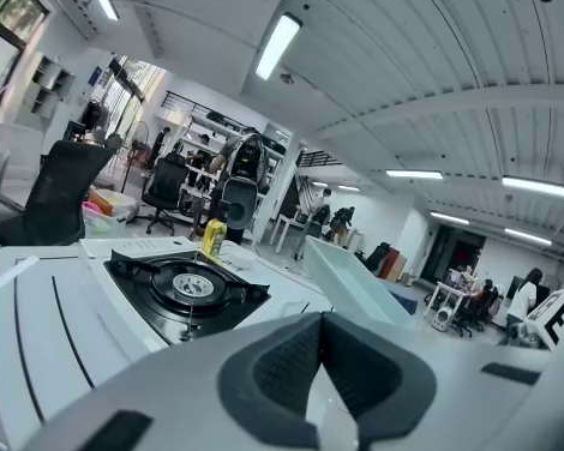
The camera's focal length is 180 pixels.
Along the viewing direction, how far away is the stove at column 187, row 286? No need to be exact. 1 foot
Camera distance of the spot at pixel column 151, row 203? No need to be exact. 8 feet
Tell me how far into the scene the spot at pixel column 238, row 130 sits, measured from the camera. No need to be exact. 10 feet
How much is the distance from the spot at pixel column 346, row 122 to the stove at column 187, row 286? No need to be exact. 11 feet
Distance from camera: which is greater, the spot at pixel column 346, row 122 or the spot at pixel column 268, row 193? the spot at pixel column 268, row 193
How far does the spot at pixel column 361, row 272 lie from the point of view of this shot? No need to be exact. 1 foot
